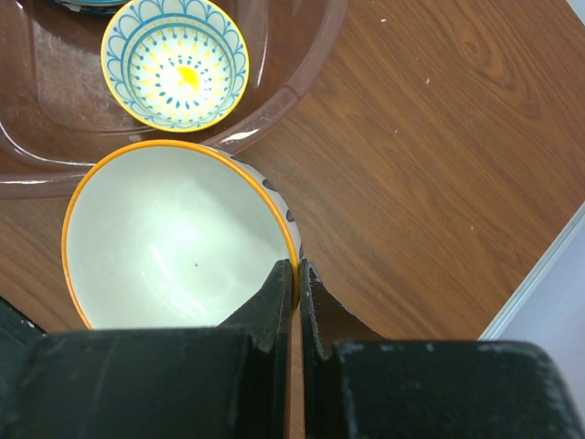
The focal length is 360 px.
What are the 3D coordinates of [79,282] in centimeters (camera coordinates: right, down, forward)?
(-10.4, 2.7, 16.7)

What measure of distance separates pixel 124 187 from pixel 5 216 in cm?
24.9

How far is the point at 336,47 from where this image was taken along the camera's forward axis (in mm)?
396

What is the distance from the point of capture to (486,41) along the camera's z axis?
0.438 metres

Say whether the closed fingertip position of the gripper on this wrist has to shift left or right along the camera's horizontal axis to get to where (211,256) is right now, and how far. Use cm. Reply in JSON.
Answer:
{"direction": "left", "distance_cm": 4.7}

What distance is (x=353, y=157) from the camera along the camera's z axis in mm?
400

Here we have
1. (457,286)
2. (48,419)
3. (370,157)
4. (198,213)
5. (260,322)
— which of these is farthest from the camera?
(457,286)

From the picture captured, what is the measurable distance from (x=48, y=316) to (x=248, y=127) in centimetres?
27.9

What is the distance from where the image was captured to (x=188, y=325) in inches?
7.41

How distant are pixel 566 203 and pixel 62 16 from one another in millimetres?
611

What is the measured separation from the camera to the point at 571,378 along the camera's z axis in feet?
1.278

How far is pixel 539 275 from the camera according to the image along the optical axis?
1.528ft

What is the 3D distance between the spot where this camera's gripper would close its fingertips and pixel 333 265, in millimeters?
251

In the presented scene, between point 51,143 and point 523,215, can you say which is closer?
point 51,143

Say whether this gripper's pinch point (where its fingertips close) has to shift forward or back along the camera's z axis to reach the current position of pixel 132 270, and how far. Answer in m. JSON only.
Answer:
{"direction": "forward", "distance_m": 0.036}

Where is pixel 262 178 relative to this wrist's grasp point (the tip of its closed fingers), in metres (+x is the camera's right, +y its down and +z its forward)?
(-0.014, -0.037, 0.001)

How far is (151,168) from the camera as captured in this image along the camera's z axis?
0.531 feet

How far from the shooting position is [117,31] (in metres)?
0.301

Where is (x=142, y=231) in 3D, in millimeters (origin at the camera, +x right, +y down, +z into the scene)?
(-81, 3, 184)

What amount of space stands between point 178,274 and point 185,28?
0.255 meters

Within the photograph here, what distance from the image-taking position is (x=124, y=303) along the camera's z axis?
18.0 centimetres

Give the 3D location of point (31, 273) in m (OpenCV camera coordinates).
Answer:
(-0.250, 0.046, 0.331)

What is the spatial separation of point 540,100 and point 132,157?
0.505m

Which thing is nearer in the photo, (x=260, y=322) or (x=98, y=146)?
(x=260, y=322)

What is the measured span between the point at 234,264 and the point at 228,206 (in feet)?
0.109

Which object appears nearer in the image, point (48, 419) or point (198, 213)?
point (48, 419)

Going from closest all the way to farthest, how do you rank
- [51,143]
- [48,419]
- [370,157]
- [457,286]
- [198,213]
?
[48,419] < [198,213] < [51,143] < [370,157] < [457,286]
